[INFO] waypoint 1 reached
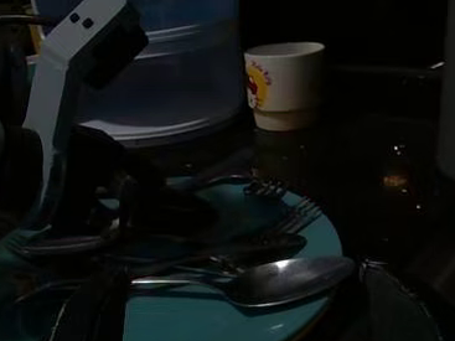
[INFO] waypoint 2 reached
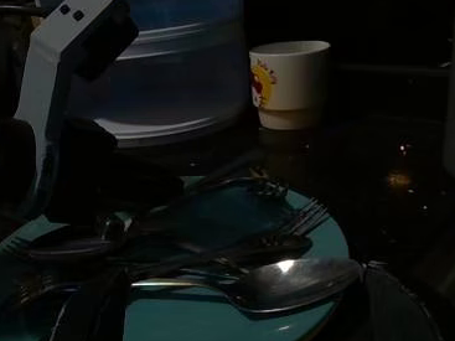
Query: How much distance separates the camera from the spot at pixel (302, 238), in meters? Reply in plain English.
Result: Estimated at 0.295 m.
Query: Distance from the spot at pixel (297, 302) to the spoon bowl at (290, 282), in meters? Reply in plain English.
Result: It comes to 0.014 m.
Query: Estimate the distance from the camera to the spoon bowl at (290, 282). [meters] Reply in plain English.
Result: Somewhere near 0.246 m.
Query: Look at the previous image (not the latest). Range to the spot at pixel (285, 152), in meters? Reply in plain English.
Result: Depth: 0.492 m.
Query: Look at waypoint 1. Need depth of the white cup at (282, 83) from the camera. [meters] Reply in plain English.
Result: The white cup at (282, 83) sits about 0.527 m away.
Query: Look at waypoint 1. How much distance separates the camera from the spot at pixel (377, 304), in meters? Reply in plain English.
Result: Roughly 0.103 m.
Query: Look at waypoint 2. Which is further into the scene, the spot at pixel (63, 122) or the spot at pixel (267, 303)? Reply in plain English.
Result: The spot at pixel (63, 122) is further.
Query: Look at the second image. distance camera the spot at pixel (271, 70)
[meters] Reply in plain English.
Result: Roughly 0.525 m.
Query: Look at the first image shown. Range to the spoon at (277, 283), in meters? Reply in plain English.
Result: Depth: 0.251 m.
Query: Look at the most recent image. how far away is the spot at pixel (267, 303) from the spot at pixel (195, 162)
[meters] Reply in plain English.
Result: Straight line: 0.267 m.
